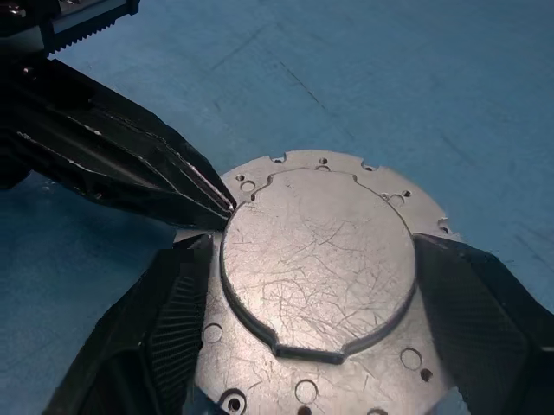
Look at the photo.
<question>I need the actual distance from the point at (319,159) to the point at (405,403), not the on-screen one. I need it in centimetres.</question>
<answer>7.7 centimetres</answer>
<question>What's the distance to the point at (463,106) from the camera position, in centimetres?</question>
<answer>20.8 centimetres</answer>
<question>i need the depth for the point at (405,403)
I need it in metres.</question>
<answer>0.077 metres</answer>
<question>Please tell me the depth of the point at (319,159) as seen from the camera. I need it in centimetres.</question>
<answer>12.1 centimetres</answer>
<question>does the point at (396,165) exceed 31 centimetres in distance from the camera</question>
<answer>nope</answer>
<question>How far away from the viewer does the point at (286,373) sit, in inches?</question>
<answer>3.1 inches</answer>
